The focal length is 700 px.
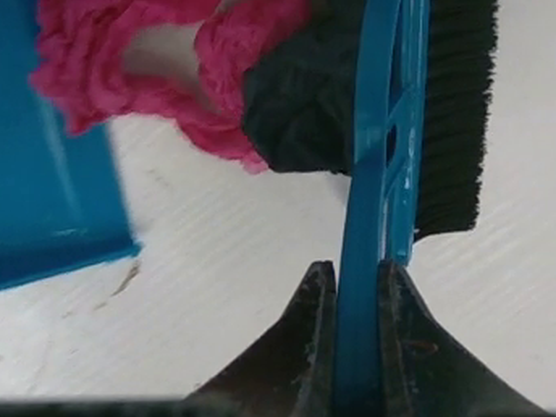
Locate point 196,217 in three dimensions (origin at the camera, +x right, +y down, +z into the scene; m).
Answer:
(-0.026, 0.003, 0.239)

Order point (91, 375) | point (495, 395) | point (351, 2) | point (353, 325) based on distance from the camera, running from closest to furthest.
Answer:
point (495, 395), point (353, 325), point (351, 2), point (91, 375)

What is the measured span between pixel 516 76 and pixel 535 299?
3.77 inches

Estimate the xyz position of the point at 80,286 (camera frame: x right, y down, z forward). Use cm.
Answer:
(-6.7, 2.7, 25.1)

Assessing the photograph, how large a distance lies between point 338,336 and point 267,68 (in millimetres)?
115

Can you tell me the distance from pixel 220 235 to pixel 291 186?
0.099 feet

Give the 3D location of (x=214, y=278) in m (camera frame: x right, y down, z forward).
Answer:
(-0.022, 0.025, 0.253)

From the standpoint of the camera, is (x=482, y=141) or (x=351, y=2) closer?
(x=351, y=2)

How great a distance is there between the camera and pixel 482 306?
26.5 cm

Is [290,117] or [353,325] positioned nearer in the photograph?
[353,325]

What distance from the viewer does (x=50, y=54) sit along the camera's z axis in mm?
205

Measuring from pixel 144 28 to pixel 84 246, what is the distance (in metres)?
0.08

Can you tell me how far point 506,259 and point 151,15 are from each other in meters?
0.15

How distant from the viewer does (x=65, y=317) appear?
259 millimetres

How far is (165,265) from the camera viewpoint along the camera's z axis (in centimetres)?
24.9

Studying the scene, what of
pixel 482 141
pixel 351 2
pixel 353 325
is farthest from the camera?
pixel 482 141

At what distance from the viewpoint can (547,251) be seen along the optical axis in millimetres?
253

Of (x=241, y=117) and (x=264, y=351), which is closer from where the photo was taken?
(x=264, y=351)

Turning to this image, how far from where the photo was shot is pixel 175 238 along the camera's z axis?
0.24 meters

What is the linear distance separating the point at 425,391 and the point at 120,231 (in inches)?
6.95

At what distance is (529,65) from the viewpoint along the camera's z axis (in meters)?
0.21

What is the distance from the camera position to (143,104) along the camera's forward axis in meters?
0.21

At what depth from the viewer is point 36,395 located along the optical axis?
0.28m
